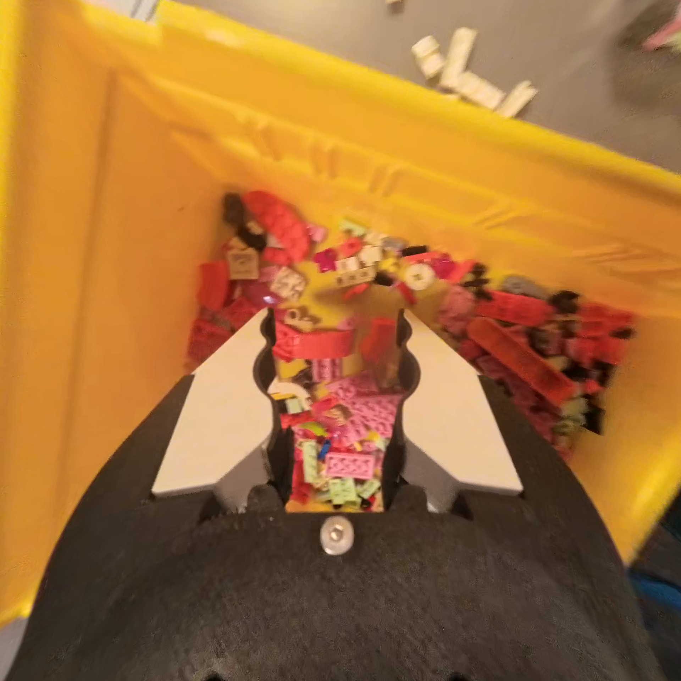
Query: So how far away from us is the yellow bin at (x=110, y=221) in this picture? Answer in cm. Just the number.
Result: 10.4
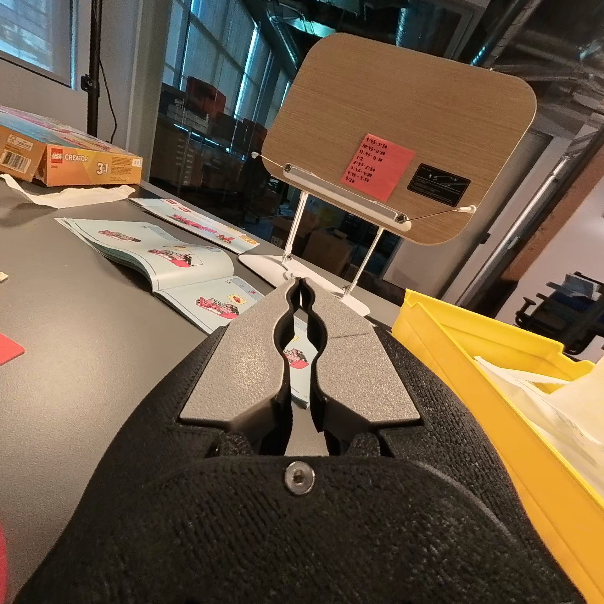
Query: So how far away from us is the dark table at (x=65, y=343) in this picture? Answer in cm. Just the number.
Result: 17.7
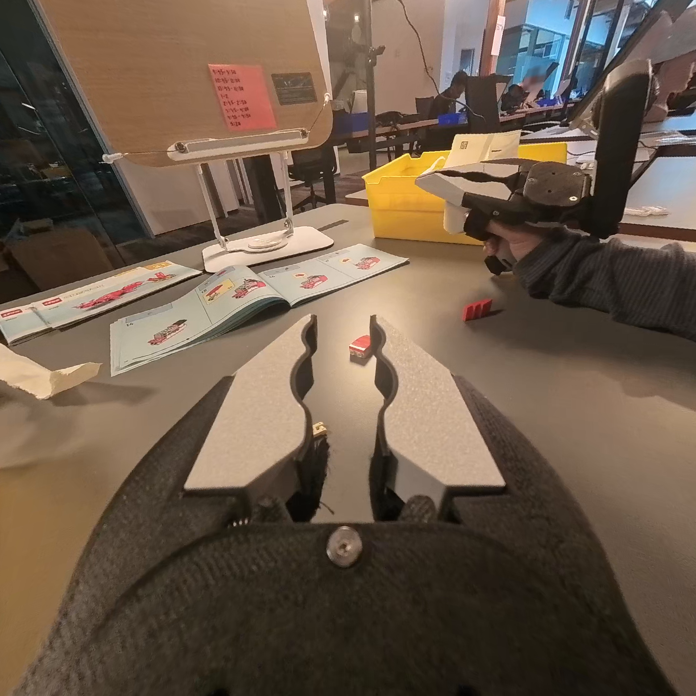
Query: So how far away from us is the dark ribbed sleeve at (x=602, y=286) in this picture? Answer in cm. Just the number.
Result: 27.4
